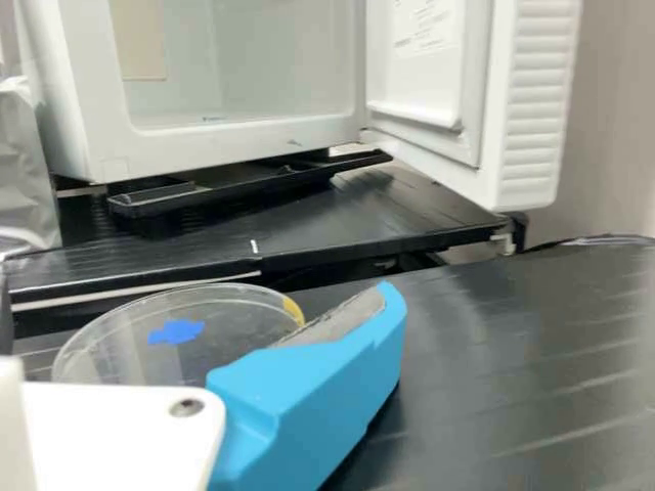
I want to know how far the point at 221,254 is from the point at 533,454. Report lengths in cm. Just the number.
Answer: 22.5
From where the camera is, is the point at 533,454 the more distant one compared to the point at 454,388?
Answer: no
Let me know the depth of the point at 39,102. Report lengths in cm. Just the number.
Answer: 36.0
